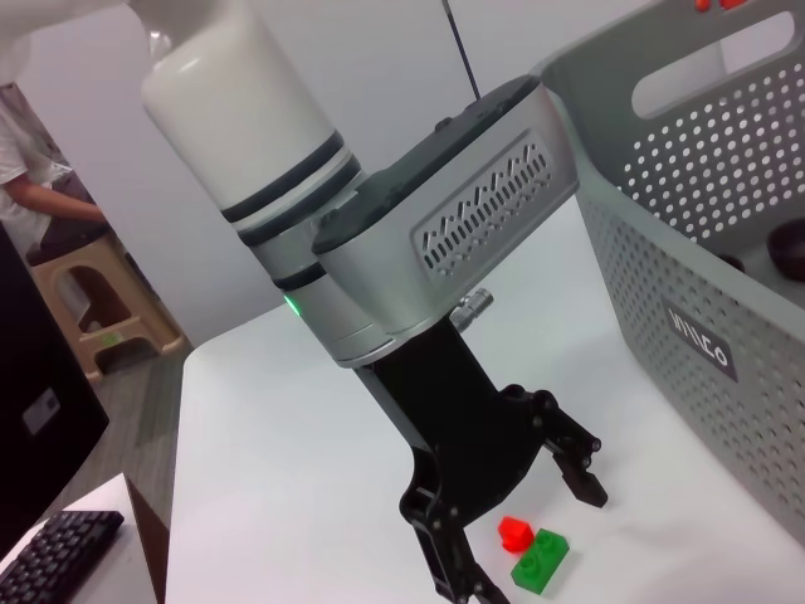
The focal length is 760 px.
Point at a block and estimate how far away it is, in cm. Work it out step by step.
Pixel: (515, 534)
Opposite edges: (498, 527), (531, 543)
Size in the image = sqrt((531 - 498)**2 + (543 - 527)**2) = 37 px
Physical size ~ 1.9 cm
Depth = focal length * physical size / size in the image = 760 * 1.9 / 37 = 39.0 cm
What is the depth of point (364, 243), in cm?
25.9
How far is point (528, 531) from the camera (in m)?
0.414
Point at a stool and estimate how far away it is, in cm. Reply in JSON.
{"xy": [107, 320], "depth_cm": 264.5}
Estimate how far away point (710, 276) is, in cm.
28.6
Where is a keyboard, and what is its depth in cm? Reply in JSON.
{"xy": [57, 553], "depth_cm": 88.4}
